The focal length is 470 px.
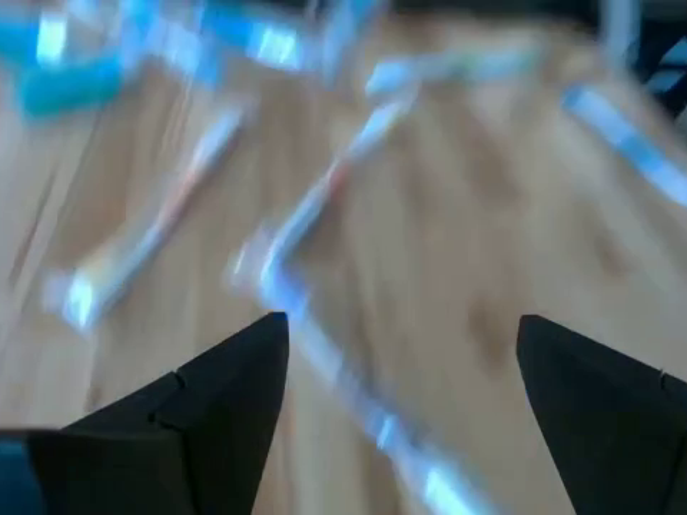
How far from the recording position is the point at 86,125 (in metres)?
0.326

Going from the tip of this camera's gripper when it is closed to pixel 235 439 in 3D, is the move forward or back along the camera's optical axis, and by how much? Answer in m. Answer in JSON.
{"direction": "back", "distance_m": 0.038}

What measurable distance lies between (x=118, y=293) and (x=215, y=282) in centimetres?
4.8

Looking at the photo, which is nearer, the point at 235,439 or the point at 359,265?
the point at 235,439

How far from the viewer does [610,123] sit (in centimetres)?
39.8

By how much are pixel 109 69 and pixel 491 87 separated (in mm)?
316

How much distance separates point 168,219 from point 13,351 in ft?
0.333

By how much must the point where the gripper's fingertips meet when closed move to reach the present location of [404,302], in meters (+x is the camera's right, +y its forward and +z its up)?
(0.018, 0.148, -0.005)

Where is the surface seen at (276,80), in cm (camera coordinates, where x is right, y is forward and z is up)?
(-5.5, 38.9, 14.7)

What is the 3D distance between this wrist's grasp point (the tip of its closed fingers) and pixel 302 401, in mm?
122

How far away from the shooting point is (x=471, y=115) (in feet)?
1.267

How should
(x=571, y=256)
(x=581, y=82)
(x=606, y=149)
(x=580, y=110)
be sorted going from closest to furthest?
(x=571, y=256)
(x=606, y=149)
(x=580, y=110)
(x=581, y=82)

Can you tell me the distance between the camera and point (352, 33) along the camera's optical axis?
0.455 m

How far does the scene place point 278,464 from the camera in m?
0.197

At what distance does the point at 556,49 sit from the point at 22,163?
497 millimetres

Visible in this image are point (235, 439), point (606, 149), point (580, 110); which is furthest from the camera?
point (580, 110)

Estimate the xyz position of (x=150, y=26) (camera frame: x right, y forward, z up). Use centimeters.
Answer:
(-16.8, 41.4, 20.2)

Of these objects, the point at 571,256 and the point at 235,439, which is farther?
the point at 571,256

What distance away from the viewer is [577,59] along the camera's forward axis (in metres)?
0.477

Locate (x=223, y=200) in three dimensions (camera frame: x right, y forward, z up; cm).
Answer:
(-7.4, 29.4, 3.5)

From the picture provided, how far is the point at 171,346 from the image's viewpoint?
0.228 metres

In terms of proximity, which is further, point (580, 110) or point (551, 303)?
point (580, 110)

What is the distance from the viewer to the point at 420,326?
24.7 centimetres

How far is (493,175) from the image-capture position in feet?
1.108

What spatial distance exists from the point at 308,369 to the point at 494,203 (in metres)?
0.177

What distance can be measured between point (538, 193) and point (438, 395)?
181 millimetres

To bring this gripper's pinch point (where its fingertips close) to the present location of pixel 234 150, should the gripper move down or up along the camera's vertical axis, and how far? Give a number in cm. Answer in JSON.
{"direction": "up", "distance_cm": 9.4}
